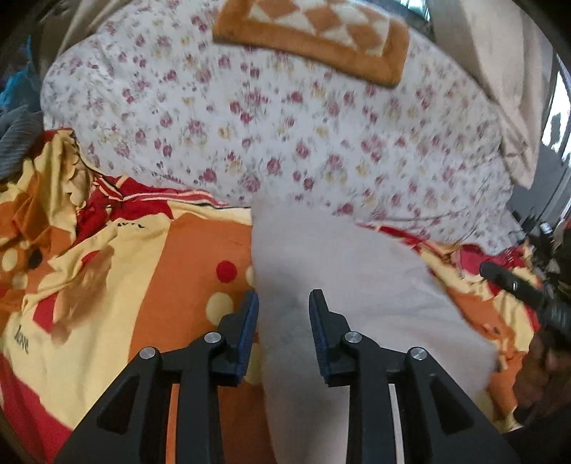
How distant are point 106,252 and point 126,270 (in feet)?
0.133

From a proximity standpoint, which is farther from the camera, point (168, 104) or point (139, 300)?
point (168, 104)

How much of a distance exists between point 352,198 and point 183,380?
406 millimetres

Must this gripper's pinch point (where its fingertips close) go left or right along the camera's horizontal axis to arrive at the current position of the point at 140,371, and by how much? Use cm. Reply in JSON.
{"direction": "left", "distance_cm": 5.0}

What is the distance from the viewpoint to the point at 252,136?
1.149 feet

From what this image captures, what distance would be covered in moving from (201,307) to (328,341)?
0.555 feet

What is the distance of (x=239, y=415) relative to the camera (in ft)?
0.428

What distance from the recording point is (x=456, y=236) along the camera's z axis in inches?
19.05

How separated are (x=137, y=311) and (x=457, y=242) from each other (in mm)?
709

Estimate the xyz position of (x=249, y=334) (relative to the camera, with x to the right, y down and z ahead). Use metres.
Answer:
(-0.015, 0.040, 0.086)

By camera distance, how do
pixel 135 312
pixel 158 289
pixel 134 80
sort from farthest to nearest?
pixel 134 80
pixel 158 289
pixel 135 312

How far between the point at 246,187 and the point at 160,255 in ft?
0.629

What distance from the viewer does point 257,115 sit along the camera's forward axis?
34.5 centimetres

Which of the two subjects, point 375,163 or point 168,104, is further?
point 375,163

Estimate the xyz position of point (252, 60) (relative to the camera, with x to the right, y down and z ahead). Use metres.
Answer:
(-0.062, -0.336, 0.310)

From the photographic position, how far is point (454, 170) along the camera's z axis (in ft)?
1.490

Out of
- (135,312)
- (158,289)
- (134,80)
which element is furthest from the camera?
(134,80)

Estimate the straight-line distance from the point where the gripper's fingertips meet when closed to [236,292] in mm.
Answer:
122

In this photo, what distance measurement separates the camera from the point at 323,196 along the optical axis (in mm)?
398

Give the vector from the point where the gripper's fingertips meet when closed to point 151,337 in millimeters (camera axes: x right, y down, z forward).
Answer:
(-126, 58, 33)

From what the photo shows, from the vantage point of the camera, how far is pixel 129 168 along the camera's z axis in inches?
12.69

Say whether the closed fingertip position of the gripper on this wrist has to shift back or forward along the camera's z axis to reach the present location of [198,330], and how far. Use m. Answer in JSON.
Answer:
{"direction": "forward", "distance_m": 0.056}

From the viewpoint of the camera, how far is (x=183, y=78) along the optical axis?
0.306 meters

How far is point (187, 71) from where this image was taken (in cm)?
30.1

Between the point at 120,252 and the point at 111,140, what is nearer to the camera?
the point at 120,252

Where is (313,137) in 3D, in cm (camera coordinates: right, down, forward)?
(5.2, -18.6, 37.0)

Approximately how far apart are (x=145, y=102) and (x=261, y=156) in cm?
27.2
